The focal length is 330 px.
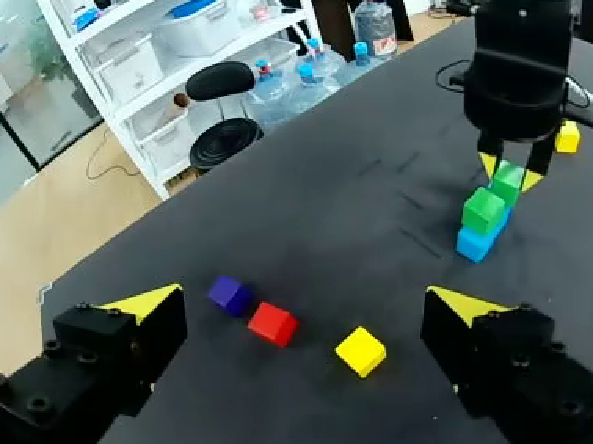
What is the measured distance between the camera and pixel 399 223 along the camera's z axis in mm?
351

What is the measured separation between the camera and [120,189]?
1892 mm

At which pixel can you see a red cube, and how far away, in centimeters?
(273, 322), 29.0 centimeters

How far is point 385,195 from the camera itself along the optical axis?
1.248ft

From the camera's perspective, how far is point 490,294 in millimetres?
271

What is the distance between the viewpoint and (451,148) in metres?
0.393

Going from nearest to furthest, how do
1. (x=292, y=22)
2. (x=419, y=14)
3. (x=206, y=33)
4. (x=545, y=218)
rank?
(x=545, y=218) → (x=206, y=33) → (x=292, y=22) → (x=419, y=14)

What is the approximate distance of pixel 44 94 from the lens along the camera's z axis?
2.223m

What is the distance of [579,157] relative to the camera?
31.2cm

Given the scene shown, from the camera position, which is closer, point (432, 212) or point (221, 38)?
point (432, 212)

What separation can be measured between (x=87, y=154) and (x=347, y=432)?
114.62 inches

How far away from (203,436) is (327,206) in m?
0.294

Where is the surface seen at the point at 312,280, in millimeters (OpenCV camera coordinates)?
(17, 61, 340)

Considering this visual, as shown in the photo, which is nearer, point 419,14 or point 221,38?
point 221,38

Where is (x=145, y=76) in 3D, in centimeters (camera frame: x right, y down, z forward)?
(-68.0, -62.1, 124.7)

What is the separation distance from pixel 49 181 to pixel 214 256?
2847 mm

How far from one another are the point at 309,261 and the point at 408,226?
0.371ft

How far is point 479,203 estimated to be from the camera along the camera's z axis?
267 millimetres
